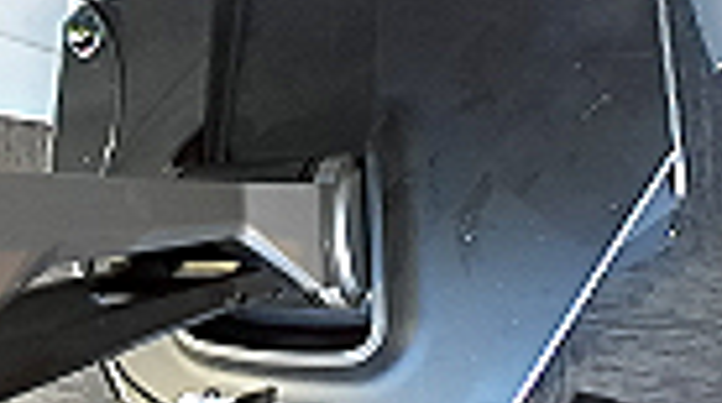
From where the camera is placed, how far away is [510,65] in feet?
1.270

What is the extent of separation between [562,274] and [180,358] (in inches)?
14.10

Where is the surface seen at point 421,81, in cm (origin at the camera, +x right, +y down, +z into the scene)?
(5.4, -10.8, 40.9)

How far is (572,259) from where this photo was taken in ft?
1.172

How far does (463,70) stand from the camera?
0.399m

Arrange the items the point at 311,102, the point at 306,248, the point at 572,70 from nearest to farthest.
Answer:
1. the point at 306,248
2. the point at 572,70
3. the point at 311,102

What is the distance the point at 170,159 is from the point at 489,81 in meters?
0.330

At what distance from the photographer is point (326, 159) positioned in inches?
14.17

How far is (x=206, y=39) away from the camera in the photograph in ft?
1.595

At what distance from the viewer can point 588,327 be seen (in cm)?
62.0

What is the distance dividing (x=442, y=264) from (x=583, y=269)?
106 mm

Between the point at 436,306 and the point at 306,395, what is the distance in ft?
0.467

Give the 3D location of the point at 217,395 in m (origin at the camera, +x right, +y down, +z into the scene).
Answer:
(-0.137, 0.185, 0.433)

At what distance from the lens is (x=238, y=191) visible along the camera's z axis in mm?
250

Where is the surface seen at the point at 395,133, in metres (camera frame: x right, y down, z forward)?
(0.030, -0.061, 0.410)

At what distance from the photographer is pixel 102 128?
51.8 centimetres

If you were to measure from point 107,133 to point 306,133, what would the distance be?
243 millimetres

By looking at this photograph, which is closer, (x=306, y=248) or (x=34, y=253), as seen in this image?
(x=34, y=253)

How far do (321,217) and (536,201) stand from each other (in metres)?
0.175

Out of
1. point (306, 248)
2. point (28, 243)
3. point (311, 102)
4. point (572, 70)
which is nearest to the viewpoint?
point (28, 243)

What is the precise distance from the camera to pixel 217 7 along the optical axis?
0.497 meters

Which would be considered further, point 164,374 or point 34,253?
point 164,374

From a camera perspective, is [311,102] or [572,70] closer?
[572,70]
